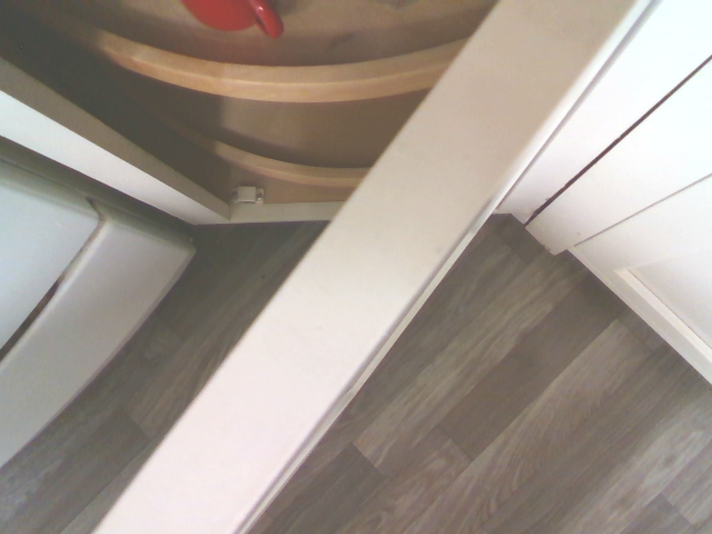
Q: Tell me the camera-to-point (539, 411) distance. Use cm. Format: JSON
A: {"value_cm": 89.6}
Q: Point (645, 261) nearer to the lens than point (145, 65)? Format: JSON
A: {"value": false}
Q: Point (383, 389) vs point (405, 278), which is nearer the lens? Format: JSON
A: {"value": "point (405, 278)"}
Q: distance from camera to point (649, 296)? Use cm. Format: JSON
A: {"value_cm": 75.4}
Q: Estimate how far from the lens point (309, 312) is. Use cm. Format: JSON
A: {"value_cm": 12.1}
